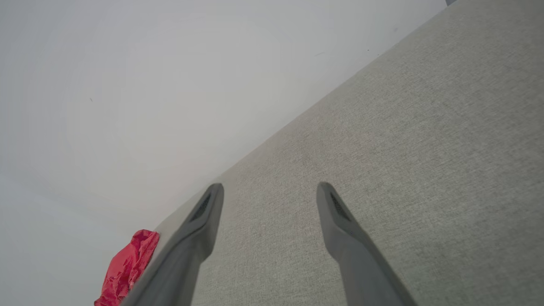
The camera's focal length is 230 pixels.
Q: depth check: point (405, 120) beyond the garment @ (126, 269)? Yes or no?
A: no
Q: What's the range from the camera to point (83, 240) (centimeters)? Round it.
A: roughly 92cm
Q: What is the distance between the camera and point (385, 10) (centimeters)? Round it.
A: roughly 48cm
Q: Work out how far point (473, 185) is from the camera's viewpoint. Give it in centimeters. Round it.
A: roughly 16cm
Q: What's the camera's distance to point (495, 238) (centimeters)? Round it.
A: roughly 14cm
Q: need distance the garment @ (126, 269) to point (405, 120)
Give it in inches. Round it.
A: roughly 24in
